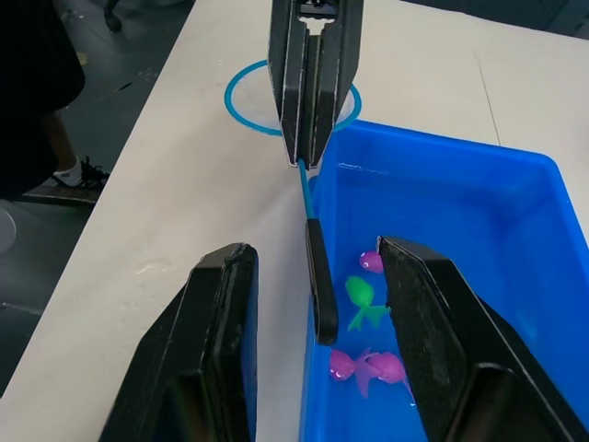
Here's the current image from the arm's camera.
<question>Which object has the greater depth, the spot at pixel 180,85 or the spot at pixel 57,323?
[A] the spot at pixel 180,85 [B] the spot at pixel 57,323</question>
<answer>[A]</answer>
<question>Compare the spot at pixel 36,425 with the spot at pixel 231,197: which one is closer to the camera?
[A] the spot at pixel 36,425 [B] the spot at pixel 231,197</question>
<answer>[A]</answer>
<question>What's the z-distance of the spot at pixel 354,298 from the camera?
[A] 8.8 centimeters [B] 14.6 centimeters [C] 24.3 centimeters [D] 5.3 centimeters</question>
<answer>[C]</answer>
<question>distance from camera to the spot at pixel 98,370?
[A] 10.0 centimeters [B] 21.6 centimeters</question>
<answer>[B]</answer>
<question>please estimate depth for the spot at pixel 532,220
[A] 73.2 centimeters [B] 45.7 centimeters [C] 28.5 centimeters</question>
<answer>[C]</answer>
<question>Could you work out the distance between the spot at pixel 532,220 and the spot at pixel 180,85?
[A] 55.7 centimeters [B] 34.9 centimeters</question>
<answer>[B]</answer>
